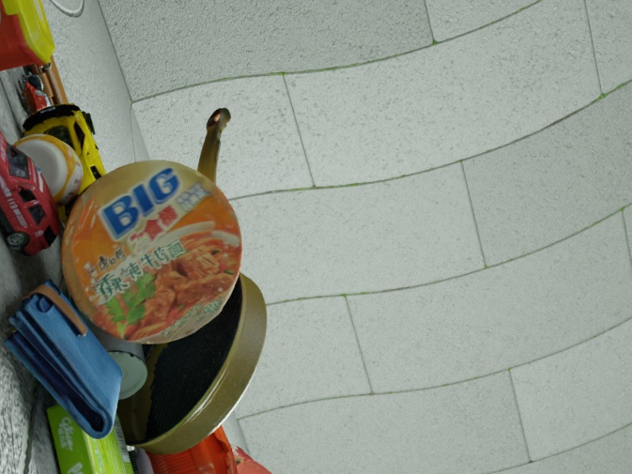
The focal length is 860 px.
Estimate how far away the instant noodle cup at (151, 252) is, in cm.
74.3
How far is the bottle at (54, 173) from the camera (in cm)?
76.6
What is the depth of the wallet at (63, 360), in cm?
63.5
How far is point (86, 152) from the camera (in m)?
0.877
